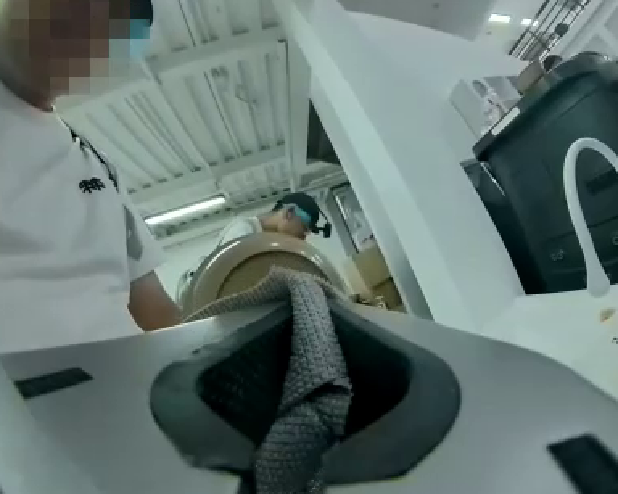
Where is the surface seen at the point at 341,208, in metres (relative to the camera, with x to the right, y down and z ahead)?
(0.355, -0.406, 2.577)

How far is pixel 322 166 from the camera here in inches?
133.89

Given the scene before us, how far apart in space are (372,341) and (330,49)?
1.083 metres

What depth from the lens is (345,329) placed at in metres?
0.094

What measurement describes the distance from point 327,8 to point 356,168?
106.2cm

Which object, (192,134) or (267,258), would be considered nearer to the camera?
(267,258)

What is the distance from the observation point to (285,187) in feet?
12.682

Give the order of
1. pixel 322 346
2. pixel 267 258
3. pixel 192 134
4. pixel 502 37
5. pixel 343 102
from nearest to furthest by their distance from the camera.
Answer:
pixel 322 346 < pixel 267 258 < pixel 343 102 < pixel 192 134 < pixel 502 37

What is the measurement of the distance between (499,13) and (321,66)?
4.713 meters

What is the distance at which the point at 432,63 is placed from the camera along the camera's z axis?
186.1 centimetres

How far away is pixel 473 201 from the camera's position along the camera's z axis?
2.265ft

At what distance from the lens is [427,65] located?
6.093 feet

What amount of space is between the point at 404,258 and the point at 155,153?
103.34 inches

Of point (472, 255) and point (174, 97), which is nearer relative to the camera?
point (472, 255)

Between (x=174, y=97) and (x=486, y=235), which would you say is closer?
(x=486, y=235)

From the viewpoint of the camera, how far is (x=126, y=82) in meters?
1.213

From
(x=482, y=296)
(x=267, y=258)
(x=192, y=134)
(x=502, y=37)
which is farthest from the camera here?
(x=502, y=37)

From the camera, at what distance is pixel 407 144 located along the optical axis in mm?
713

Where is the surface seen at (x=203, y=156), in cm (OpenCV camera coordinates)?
(-127.0, -102.6, 261.9)

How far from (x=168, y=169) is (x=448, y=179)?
9.751ft

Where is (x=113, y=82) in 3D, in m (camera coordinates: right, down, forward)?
(-1.431, -1.078, 1.196)

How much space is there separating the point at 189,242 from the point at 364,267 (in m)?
3.014

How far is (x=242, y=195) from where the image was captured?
3690mm
